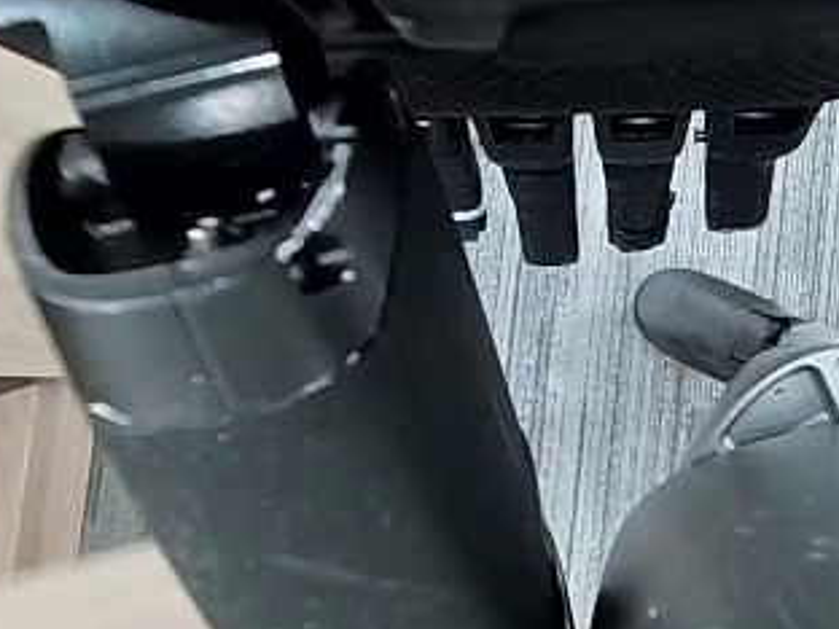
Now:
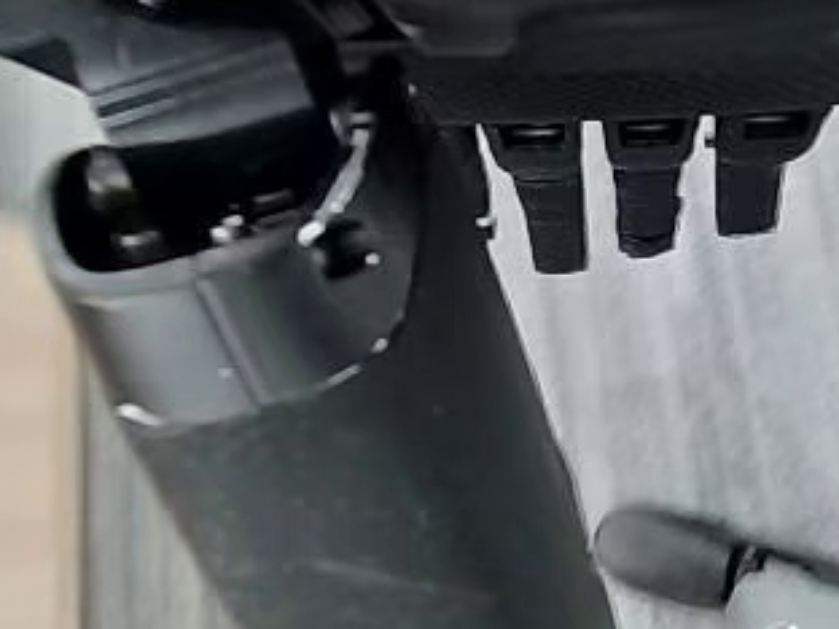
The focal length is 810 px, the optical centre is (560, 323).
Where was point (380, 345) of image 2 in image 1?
moved
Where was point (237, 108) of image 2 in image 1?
moved
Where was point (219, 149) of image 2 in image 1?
on the gripper
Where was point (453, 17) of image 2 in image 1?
on the gripper
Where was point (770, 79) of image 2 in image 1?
on the gripper
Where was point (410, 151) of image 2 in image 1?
on the gripper
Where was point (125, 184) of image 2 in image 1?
on the gripper
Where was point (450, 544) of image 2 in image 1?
on the gripper
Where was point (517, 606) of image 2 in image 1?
on the gripper
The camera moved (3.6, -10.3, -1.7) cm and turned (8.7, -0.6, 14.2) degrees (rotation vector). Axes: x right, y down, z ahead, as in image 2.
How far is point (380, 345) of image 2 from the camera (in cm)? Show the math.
Same point in image 1: it moved, so can't triangulate
Depth by eye ~ 6.5 cm
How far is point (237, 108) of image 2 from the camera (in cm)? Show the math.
Same point in image 1: it moved, so can't triangulate
Depth by eye ~ 6.0 cm
